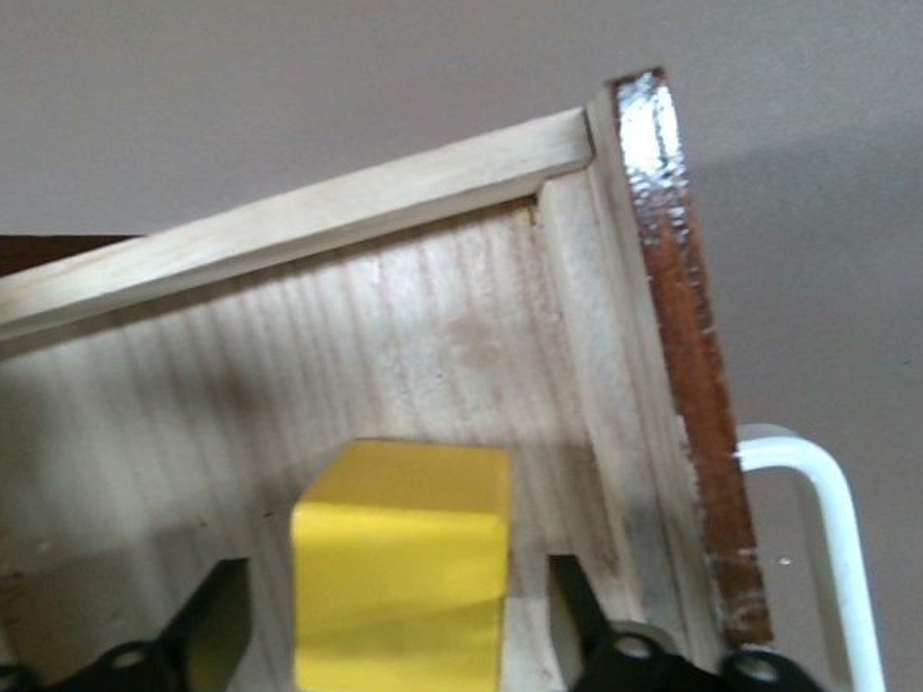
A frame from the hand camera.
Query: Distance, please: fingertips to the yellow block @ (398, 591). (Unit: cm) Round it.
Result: 3 centimeters.
